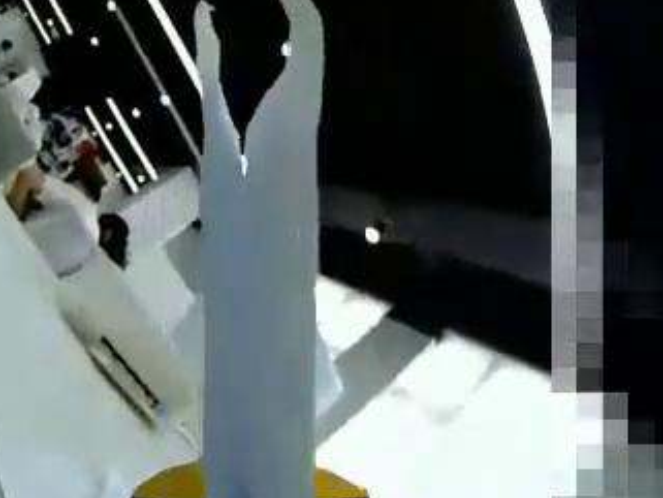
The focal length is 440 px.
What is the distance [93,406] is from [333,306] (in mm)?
4235

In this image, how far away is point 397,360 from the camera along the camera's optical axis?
3799 mm

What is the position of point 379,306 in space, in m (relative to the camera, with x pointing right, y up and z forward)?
(0.505, -0.594, 4.516)

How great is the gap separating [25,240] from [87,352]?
317mm

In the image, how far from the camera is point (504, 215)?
9.400ft

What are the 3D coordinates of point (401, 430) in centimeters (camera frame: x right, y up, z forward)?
(59.2, -138.2, 315.0)

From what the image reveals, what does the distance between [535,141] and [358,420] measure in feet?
8.07

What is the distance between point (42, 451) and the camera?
0.27 meters

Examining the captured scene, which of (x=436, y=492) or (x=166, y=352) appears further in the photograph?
(x=436, y=492)

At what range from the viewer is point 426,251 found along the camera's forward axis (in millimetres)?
3703

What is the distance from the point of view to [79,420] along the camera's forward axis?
414 mm

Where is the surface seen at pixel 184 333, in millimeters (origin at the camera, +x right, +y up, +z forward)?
(-450, -266, 1283)

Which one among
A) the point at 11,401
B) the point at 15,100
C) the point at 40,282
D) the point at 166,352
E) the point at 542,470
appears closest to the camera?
the point at 11,401

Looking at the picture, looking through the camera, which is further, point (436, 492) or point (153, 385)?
point (436, 492)

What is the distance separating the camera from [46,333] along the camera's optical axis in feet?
1.73

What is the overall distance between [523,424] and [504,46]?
2455mm

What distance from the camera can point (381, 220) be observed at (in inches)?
153.24

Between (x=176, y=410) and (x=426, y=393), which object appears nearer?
(x=176, y=410)

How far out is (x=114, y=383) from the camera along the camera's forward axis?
0.76 meters

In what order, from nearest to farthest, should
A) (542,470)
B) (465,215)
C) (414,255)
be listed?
1. (542,470)
2. (465,215)
3. (414,255)

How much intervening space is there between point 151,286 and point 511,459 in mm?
2661

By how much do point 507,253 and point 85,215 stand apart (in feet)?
8.99

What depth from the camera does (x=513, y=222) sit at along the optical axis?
283.3cm
